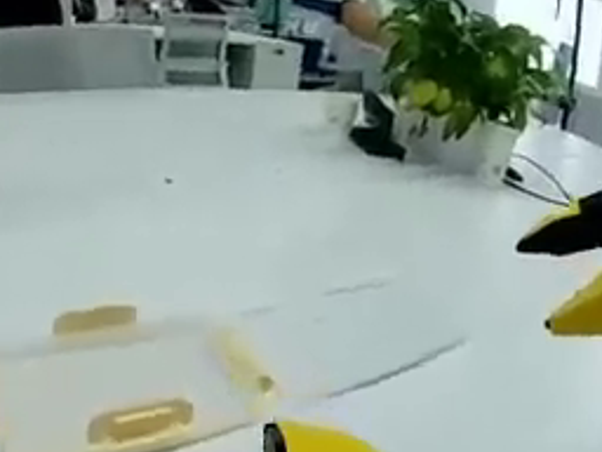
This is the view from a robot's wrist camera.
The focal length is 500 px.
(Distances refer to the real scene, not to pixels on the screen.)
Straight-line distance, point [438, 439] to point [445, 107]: 635 millimetres.
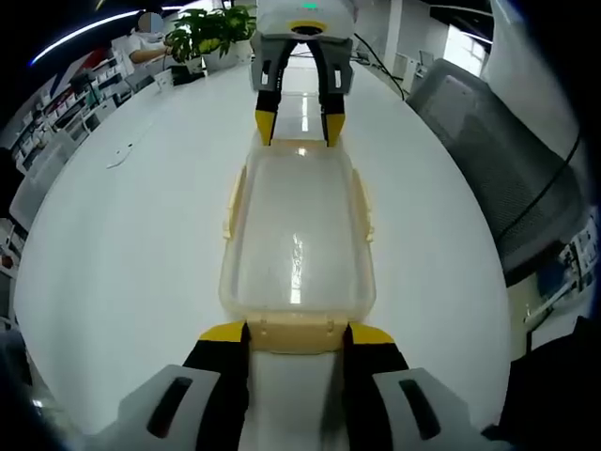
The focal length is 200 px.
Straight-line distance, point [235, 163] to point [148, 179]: 127 millimetres.
